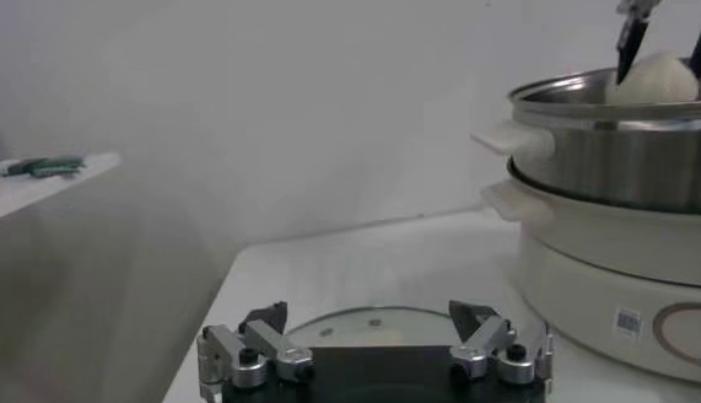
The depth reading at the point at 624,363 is 33.3 centimeters.
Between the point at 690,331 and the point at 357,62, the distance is 51.8 centimeters.
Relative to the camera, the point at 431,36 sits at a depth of 62.2 centimeters.
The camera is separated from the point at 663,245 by 27.4 centimeters.
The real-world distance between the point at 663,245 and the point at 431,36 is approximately 45.6 centimeters.
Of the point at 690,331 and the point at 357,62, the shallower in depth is the point at 690,331.
